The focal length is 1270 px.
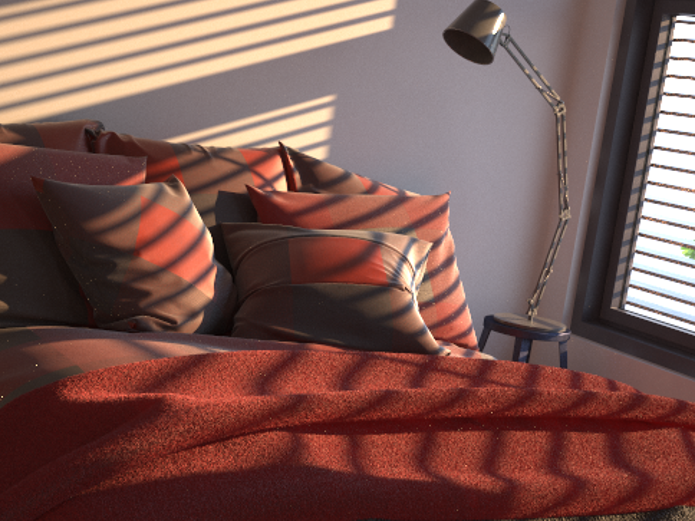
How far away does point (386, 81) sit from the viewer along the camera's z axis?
476cm

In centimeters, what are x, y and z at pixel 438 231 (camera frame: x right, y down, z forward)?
(30, -9, 422)

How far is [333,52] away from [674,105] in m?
1.35

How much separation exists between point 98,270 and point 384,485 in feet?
4.46

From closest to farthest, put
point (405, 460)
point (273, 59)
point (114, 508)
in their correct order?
point (114, 508) → point (405, 460) → point (273, 59)

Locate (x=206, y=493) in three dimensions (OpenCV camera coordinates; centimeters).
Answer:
(-25, 42, 228)

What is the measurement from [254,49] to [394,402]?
7.19 ft

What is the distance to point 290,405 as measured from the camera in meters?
2.47

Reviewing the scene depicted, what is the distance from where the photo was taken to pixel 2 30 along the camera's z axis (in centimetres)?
407

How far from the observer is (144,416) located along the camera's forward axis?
2454 mm

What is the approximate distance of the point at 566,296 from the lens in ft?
16.8

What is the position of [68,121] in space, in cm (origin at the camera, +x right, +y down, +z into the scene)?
(-87, -43, 407)

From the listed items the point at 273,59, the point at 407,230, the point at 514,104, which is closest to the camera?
the point at 407,230

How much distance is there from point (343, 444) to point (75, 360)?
2.62 ft

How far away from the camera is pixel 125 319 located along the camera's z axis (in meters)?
3.44

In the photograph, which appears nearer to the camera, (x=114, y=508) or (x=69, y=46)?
(x=114, y=508)

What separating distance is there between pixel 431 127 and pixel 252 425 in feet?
8.70

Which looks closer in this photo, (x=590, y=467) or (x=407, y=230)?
(x=590, y=467)

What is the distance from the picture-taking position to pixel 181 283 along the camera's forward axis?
11.6ft

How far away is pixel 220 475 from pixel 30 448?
1.42ft

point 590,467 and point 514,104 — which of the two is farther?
point 514,104

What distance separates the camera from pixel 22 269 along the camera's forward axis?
3.45 m

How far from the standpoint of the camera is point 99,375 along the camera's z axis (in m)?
2.71
